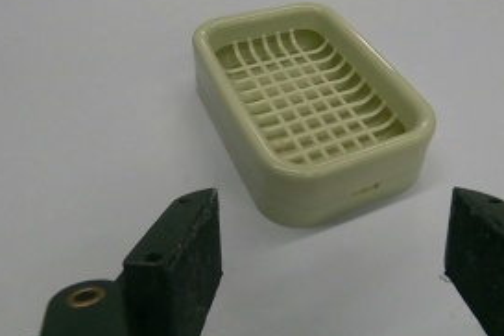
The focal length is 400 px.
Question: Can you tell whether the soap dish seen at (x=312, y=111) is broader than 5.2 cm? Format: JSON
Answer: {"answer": true}

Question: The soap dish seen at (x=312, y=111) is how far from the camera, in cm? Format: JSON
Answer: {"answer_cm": 20}

